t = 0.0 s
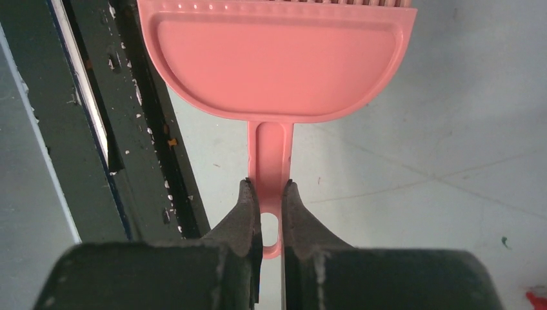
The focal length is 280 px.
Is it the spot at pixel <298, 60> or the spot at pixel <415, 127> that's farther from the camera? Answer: the spot at pixel <415, 127>
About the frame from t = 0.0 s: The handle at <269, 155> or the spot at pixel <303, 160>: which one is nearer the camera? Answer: the handle at <269, 155>
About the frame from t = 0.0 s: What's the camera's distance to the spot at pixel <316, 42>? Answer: about 0.120 meters
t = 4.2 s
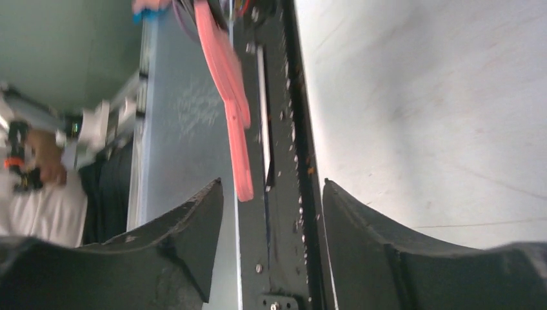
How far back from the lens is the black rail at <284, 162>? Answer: about 0.378 meters
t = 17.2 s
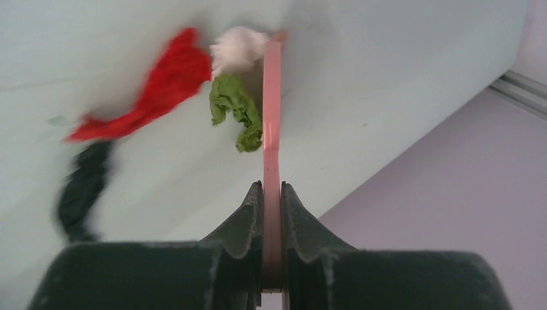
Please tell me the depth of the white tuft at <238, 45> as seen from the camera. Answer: about 0.214 meters
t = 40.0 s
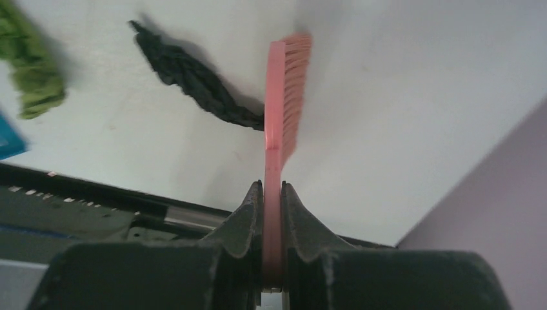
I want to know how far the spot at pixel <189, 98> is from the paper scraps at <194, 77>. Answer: about 0.026 meters
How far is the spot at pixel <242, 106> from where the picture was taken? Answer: about 0.255 meters
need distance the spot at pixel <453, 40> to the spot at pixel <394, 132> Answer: about 0.099 meters
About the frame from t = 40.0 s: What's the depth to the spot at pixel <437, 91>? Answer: about 0.274 meters
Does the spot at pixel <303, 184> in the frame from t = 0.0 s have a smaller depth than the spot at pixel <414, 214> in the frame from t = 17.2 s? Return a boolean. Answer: true
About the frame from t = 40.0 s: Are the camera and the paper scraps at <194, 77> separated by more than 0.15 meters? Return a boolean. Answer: true
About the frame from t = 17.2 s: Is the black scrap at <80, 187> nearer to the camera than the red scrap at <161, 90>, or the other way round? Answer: the red scrap
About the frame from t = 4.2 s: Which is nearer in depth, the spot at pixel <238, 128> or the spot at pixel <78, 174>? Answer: the spot at pixel <238, 128>
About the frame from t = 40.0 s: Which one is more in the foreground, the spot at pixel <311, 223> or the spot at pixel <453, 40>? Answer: the spot at pixel <311, 223>
